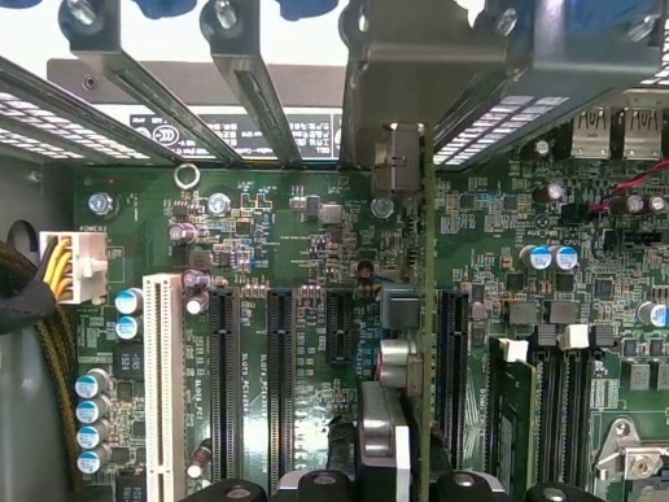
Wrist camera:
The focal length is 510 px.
Operator: what is distance of point [372, 479] to the camera
A) 174 millimetres B) 106 millimetres C) 285 millimetres D) 465 millimetres
Robot: B
Operator: From where this photo was taken, how far away is point [405, 383]?
A) 134 millimetres B) 34 millimetres C) 68 millimetres D) 17 millimetres
Robot: A
Operator: Taking depth into account, what's the distance between point [437, 374] and point [401, 34]?
A) 83 millimetres B) 132 millimetres
Robot: B
Operator: What's the distance to point [437, 374] from the camera position?
A) 83 millimetres B) 181 millimetres C) 38 millimetres
Robot: B
Operator: Camera distance of point [401, 34]?
A) 26 millimetres B) 77 millimetres C) 54 millimetres D) 38 millimetres
Robot: B
